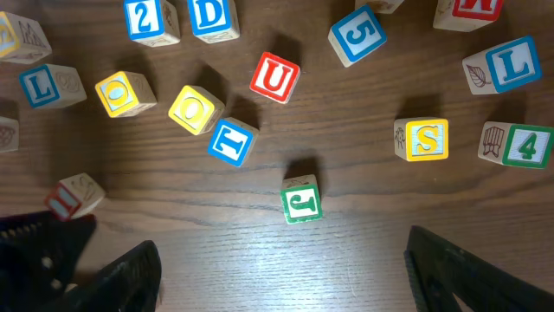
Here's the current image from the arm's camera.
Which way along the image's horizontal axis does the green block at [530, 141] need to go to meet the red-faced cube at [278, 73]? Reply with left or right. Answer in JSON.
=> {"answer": "left"}
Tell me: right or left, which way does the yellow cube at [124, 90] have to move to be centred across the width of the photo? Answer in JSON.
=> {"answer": "right"}
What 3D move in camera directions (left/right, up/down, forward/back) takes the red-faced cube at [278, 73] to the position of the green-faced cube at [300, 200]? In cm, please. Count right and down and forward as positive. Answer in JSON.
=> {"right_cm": 1.8, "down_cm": 9.7, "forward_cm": 1.6}
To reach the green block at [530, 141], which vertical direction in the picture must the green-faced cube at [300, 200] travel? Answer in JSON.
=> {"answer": "up"}
